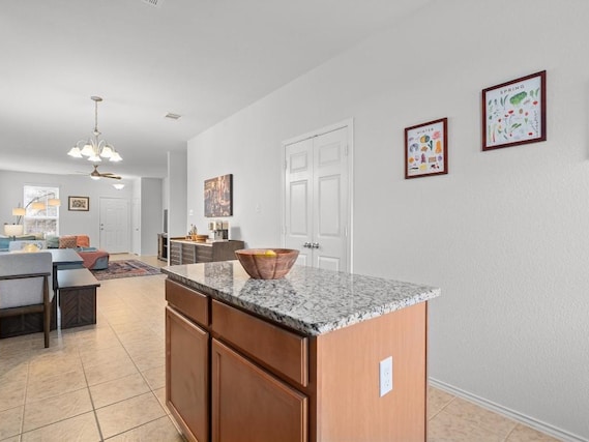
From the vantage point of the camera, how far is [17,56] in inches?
116

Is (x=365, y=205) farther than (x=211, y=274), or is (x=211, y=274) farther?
(x=365, y=205)

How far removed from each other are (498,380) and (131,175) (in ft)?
36.4

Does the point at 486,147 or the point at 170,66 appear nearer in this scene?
the point at 486,147

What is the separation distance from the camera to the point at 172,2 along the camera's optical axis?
90.5 inches

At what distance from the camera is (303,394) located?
89 centimetres

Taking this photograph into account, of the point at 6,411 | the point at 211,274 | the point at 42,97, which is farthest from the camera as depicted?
the point at 42,97

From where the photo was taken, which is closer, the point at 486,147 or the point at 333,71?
the point at 486,147

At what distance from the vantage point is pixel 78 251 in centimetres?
718

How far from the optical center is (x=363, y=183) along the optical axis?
279cm

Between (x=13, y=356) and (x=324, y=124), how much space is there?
11.4 feet

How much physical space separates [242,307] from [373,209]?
72.0 inches

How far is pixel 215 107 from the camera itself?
4433mm

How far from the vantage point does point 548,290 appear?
179cm

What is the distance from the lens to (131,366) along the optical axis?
2.54 meters

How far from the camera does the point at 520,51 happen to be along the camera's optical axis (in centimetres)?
188

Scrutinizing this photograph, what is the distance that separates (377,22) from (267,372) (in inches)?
105

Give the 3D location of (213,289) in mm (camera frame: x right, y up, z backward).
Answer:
(-323, -273, -1270)

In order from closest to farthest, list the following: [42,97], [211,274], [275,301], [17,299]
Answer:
[275,301] < [211,274] < [17,299] < [42,97]

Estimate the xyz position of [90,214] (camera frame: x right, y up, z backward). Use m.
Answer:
(-6.93, 0.21, -10.74)

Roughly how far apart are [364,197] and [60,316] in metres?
3.44

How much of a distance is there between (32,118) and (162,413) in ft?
16.4

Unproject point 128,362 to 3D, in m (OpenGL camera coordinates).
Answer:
(-1.37, -1.17, -2.62)
